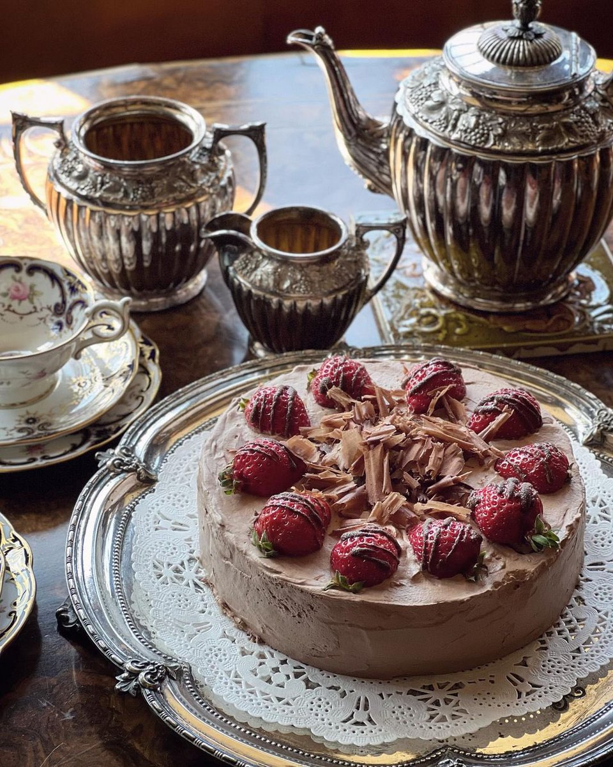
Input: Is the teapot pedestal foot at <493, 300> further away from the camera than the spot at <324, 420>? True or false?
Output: true
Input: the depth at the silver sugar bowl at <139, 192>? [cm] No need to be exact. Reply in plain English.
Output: From where the picture was taken, the silver sugar bowl at <139, 192> is about 109 centimeters away.
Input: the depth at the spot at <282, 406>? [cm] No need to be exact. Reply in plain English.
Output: The range from the camera to the spot at <282, 406> is 95 centimeters.
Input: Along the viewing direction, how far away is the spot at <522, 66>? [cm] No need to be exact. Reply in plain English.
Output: In this image, the depth of the spot at <522, 66> is roughly 105 centimeters.
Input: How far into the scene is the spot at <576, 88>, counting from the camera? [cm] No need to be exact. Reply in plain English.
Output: The spot at <576, 88> has a depth from the camera of 105 centimeters.
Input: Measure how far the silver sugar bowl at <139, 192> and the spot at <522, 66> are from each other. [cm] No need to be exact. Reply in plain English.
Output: As the crow flies, the silver sugar bowl at <139, 192> to the spot at <522, 66> is 27 centimeters.
